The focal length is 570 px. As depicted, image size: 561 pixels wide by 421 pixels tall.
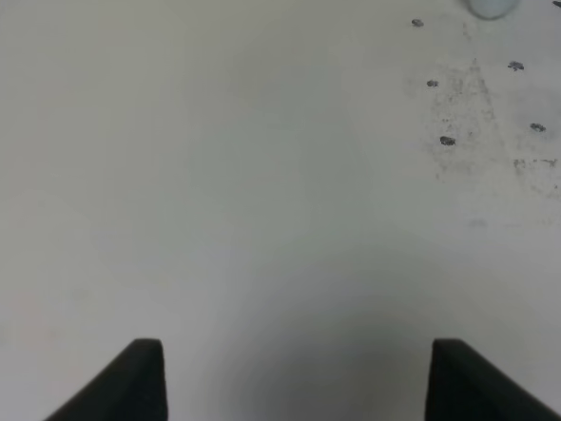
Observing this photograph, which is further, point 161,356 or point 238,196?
point 238,196

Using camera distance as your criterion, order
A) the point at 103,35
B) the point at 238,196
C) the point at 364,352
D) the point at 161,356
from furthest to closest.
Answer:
the point at 103,35 > the point at 238,196 > the point at 364,352 > the point at 161,356

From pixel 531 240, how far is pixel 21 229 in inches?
14.33

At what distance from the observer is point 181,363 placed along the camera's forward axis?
0.36 metres

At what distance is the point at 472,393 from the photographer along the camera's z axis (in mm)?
99

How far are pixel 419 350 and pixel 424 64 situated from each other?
261mm

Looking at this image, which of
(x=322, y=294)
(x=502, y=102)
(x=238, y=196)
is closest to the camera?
(x=322, y=294)

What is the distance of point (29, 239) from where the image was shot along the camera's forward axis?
41.8cm

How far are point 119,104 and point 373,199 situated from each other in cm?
23.0

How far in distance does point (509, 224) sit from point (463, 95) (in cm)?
12.8

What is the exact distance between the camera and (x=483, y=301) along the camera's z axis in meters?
0.38

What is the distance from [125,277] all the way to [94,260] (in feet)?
0.09

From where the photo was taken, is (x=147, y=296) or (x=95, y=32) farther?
(x=95, y=32)

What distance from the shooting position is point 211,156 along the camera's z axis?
456mm

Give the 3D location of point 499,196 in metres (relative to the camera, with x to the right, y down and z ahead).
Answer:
(0.161, -0.010, 0.425)

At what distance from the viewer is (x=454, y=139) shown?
0.46 m

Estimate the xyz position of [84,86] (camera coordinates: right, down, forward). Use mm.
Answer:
(-170, -108, 506)

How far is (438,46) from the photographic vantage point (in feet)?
1.70

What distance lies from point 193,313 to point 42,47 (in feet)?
1.02

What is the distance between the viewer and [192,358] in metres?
0.36

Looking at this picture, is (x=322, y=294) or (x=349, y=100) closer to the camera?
(x=322, y=294)

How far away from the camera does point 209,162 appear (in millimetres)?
453

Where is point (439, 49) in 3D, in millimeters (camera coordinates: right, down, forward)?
(141, -142, 514)
